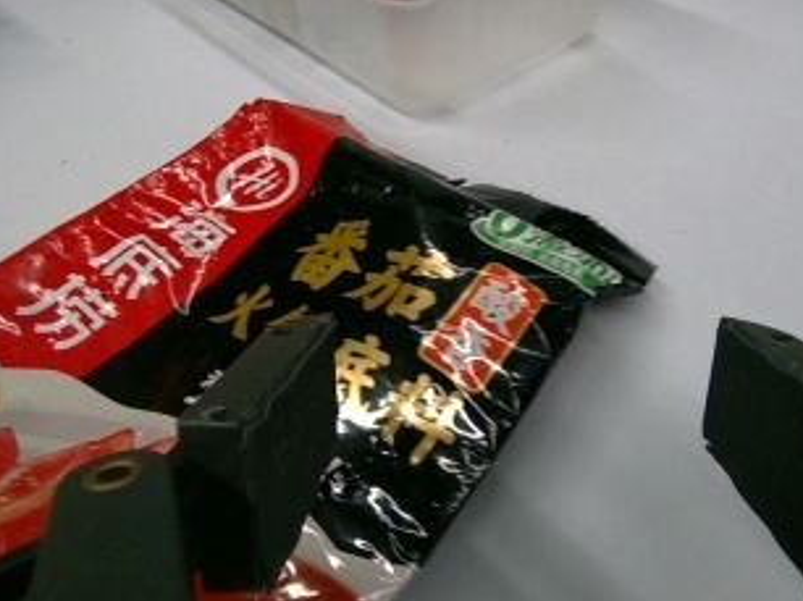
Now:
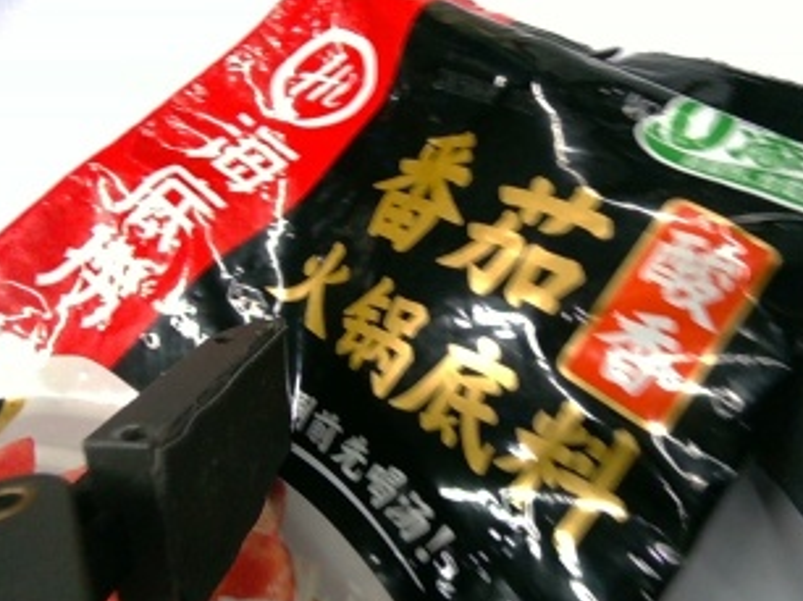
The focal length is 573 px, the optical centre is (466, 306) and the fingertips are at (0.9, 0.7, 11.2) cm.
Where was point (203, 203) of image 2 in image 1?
[163, 263]
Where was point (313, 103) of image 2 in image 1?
[248, 196]
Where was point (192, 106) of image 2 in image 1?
[152, 192]
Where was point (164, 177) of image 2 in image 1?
[132, 243]
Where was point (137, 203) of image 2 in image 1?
[109, 261]
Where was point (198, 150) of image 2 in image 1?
[158, 224]
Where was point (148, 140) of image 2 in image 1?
[115, 214]
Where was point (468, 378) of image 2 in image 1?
[356, 359]
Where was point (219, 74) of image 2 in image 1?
[173, 171]
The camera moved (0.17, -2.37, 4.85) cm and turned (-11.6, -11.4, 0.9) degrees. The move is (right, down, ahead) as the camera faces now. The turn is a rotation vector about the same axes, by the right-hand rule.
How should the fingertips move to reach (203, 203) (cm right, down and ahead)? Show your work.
Same point in image 1: (163, 263)
Lens distortion: small
With the camera's turn undone = (163, 263) rotated by (11.6, 11.4, -0.9) degrees = (288, 155)
Parallax in x = 288 - 203 = 85 px
Pixels from centre = 288 - 466 = -178 px
Depth = (focal length × move right - pixels from centre × move ahead) / parallax = (573 × 0.17 - (-178) × 4.85) / 85 = (97.41 - (-863.3)) / 85 = 960.71 / 85 = 11.3 cm
Right of the camera = (x - centre x) × depth / focal length = (203 - 466) × 11.3 / 573 = -5.2 cm
Down from the camera = (y - centre y) × depth / focal length = (203 - 306) × 11.3 / 573 = -2.0 cm
From the fingertips = (right, down, depth) - fingertips = (-5.2, -2.0, 11.3) - (0.9, 0.7, 11.2) = (-6.1, -2.7, 0.1) cm
Between the fingers? no
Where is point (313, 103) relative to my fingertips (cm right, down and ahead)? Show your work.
Same point in image 1: (248, 196)
Lens distortion: small
With the camera's turn undone = (248, 196) rotated by (11.6, 11.4, -0.9) degrees = (360, 81)
Parallax in x = 360 - 313 = 47 px
Pixels from centre = 360 - 466 = -106 px
Depth = (focal length × move right - pixels from centre × move ahead) / parallax = (573 × 0.17 - (-106) × 4.85) / 47 = (97.41 - (-514.1)) / 47 = 611.51 / 47 = 13.0 cm
Right of the camera = (x - centre x) × depth / focal length = (313 - 466) × 13.0 / 573 = -3.5 cm
Down from the camera = (y - centre y) × depth / focal length = (103 - 306) × 13.0 / 573 = -4.6 cm
From the fingertips = (right, down, depth) - fingertips = (-3.5, -4.6, 13.0) - (0.9, 0.7, 11.2) = (-4.4, -5.3, 1.8) cm
Between the fingers? no
